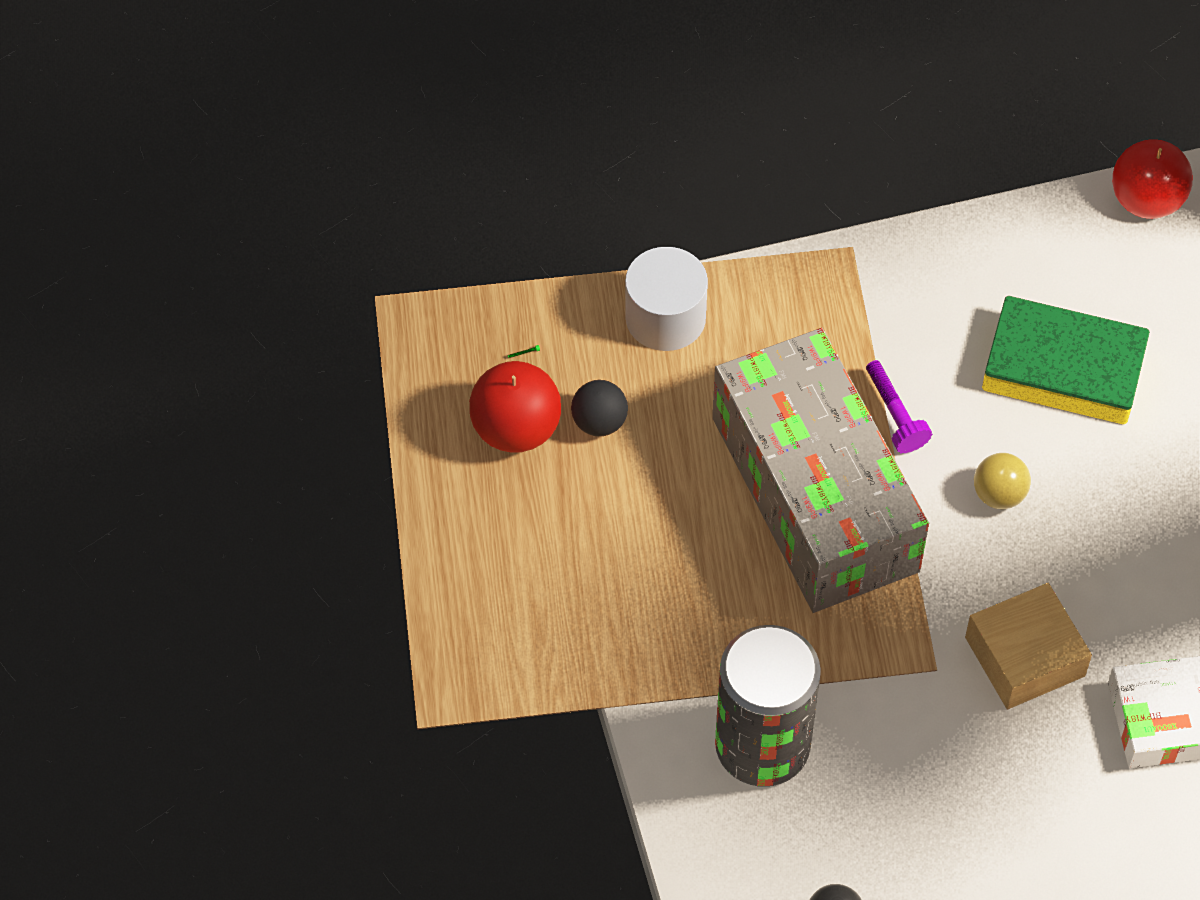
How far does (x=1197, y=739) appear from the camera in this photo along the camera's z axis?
6.634 feet

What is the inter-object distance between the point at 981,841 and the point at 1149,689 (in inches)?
6.24

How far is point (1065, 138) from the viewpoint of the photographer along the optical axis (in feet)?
11.328

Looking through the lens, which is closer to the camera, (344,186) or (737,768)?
(737,768)

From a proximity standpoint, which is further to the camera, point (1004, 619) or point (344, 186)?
point (344, 186)

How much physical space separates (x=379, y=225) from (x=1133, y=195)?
4.366 feet

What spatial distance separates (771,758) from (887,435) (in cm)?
30.0

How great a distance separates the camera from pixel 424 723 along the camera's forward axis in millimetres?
2059

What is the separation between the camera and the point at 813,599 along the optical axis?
82.06 inches

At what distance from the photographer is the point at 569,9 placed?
3553mm

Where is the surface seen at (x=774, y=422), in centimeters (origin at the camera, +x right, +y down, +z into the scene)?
(12.3, -1.9, 209.5)

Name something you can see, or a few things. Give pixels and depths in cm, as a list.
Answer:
- box (819, 470): 207.5 cm
- cylinder (666, 298): 217.7 cm

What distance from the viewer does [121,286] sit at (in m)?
3.355

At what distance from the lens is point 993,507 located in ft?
6.988

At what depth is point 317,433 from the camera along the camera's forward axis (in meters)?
3.255

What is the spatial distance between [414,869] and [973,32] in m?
1.239

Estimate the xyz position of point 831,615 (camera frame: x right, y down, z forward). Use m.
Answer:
(0.164, 0.117, 2.100)

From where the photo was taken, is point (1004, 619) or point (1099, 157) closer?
point (1004, 619)
